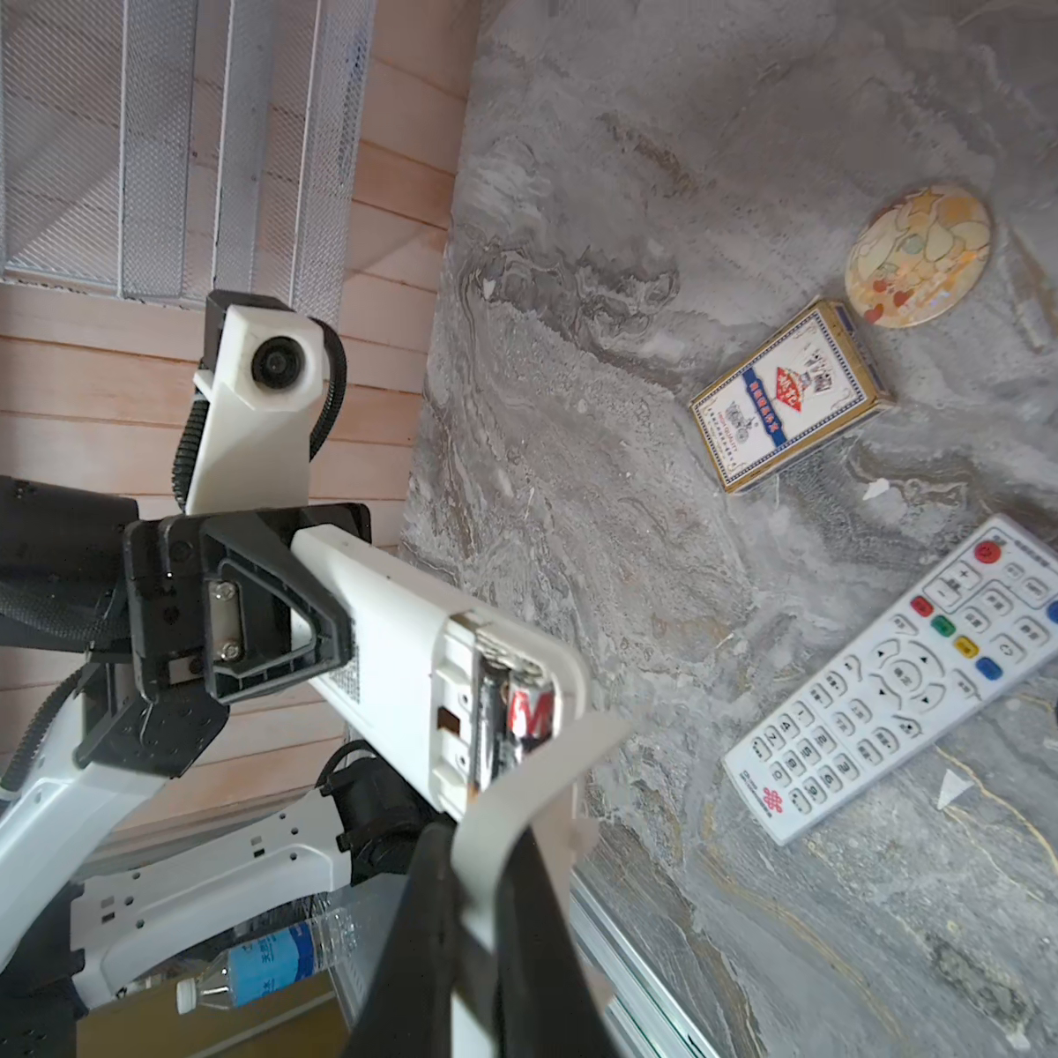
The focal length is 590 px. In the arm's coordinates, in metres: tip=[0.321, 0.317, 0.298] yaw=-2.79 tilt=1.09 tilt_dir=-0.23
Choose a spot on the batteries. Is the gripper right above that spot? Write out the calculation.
Batteries: at (516, 724)
Where the gripper would land: (1016, 668)
Error right in the picture ≈ -0.020 m
Error up in the picture ≈ 0.012 m, after correcting for the viewing angle (in raw pixels, the point is below the landing spot)
Picture right, in the arm's axes = (cos(yaw), sin(yaw)) = (cos(-2.79), sin(-2.79)) = (-0.939, -0.344)
Picture up, in the arm's axes = (-sin(yaw), cos(yaw)) = (0.344, -0.939)
Move = error right × picture right + error up × picture up = -0.020 × (-0.939, -0.344) + 0.012 × (0.344, -0.939) = (0.023, -0.004) m
Target = tip + move = (0.321, 0.317) + (0.023, -0.004) = (0.344, 0.313) m
Distance to move = √(0.023² + (-0.004)²) = 0.023 m
Lined up (within 0.02 m)? 0.023 ≥ 0.02, so no
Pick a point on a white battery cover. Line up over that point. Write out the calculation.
White battery cover: at (531, 787)
Where the gripper would land: (1016, 668)
Error right in the picture ≈ 0.010 m, after correcting for the viewing angle (in raw pixels, the point is left of the landing spot)
Error up in the picture ≈ 0.012 m, after correcting for the viewing angle (in raw pixels, the point is below the landing spot)
Picture right, in the arm's axes = (cos(yaw), sin(yaw)) = (cos(-2.79), sin(-2.79)) = (-0.939, -0.344)
Picture up, in the arm's axes = (-sin(yaw), cos(yaw)) = (0.344, -0.939)
Move = error right × picture right + error up × picture up = 0.010 × (-0.939, -0.344) + 0.012 × (0.344, -0.939) = (-0.005, -0.015) m
Target = tip + move = (0.321, 0.317) + (-0.005, -0.015) = (0.316, 0.302) m
Distance to move = √((-0.005)² + (-0.015)²) = 0.016 m
Lined up before the move (within 0.02 m)? 0.016 < 0.02, so yes
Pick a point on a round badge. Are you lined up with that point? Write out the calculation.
Round badge: at (919, 252)
Where the gripper would land: (1016, 668)
Error right in the picture ≈ -0.029 m
Error up in the picture ≈ 0.174 m
Picture right, in the arm's axes = (cos(yaw), sin(yaw)) = (cos(-2.79), sin(-2.79)) = (-0.939, -0.344)
Picture up, in the arm's axes = (-sin(yaw), cos(yaw)) = (0.344, -0.939)
Move = error right × picture right + error up × picture up = -0.029 × (-0.939, -0.344) + 0.174 × (0.344, -0.939) = (0.087, -0.153) m
Target = tip + move = (0.321, 0.317) + (0.087, -0.153) = (0.408, 0.164) m
Distance to move = √(0.087² + (-0.153)²) = 0.176 m
Lined up (within 0.02 m)? 0.176 ≥ 0.02, so no
